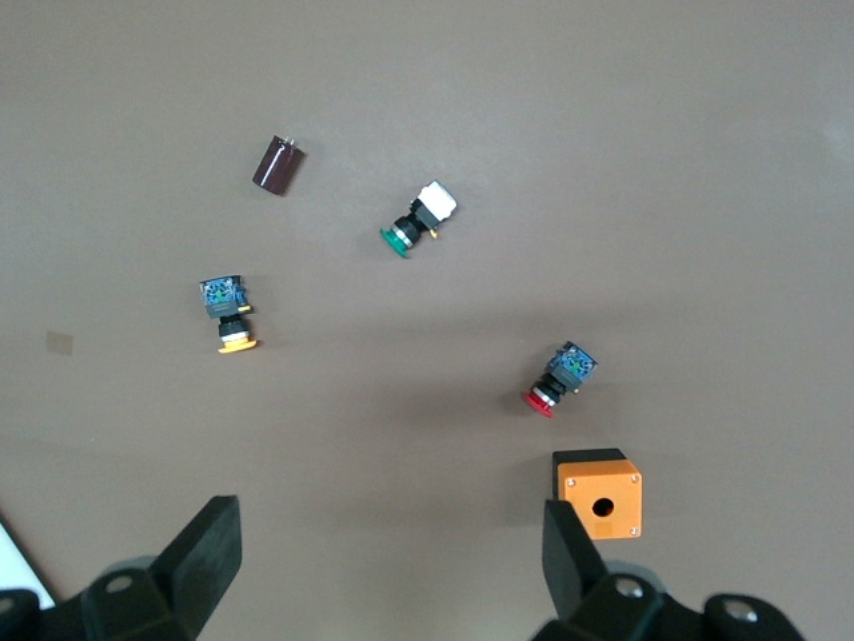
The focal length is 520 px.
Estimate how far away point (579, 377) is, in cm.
53.1
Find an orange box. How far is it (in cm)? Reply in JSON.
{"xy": [601, 481], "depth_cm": 51.6}
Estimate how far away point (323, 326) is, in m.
0.559
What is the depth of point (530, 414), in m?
0.570
